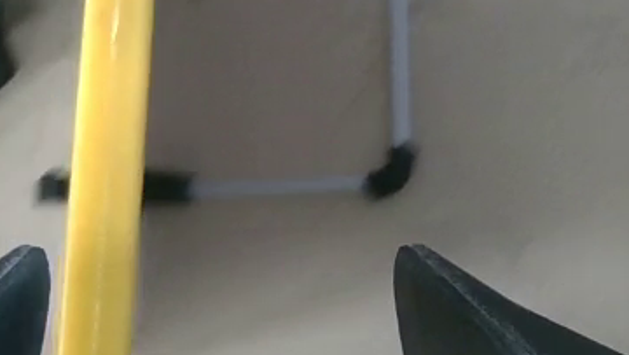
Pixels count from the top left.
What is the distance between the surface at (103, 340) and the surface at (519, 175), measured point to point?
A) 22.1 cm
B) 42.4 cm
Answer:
A
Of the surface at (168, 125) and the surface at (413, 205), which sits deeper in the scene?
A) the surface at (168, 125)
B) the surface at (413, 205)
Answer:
A
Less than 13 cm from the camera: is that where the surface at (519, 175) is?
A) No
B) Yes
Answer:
A
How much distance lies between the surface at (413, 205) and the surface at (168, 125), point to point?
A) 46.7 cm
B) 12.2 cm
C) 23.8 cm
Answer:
B
